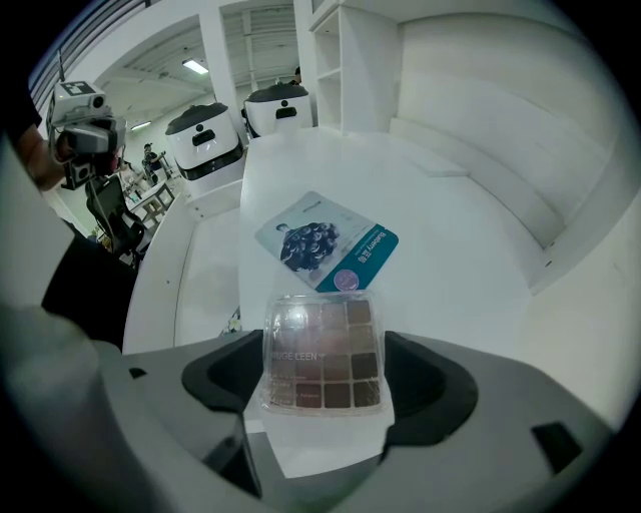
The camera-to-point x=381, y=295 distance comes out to 5.3 in.
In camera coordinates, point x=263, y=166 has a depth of 12.9 in.
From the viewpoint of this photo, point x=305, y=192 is 9.3 in away.
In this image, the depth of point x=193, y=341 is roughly 8.7 in.
